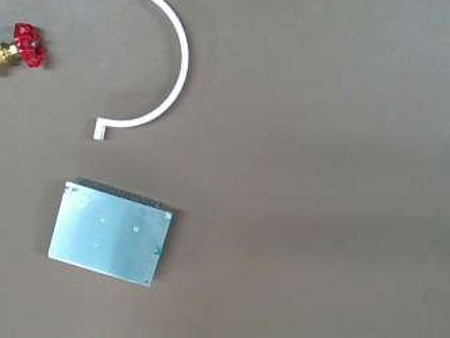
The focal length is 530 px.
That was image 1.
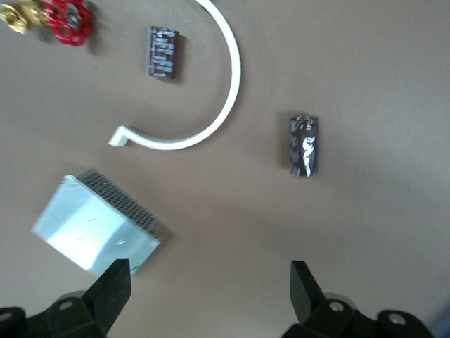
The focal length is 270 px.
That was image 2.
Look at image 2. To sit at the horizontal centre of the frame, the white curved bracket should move right.
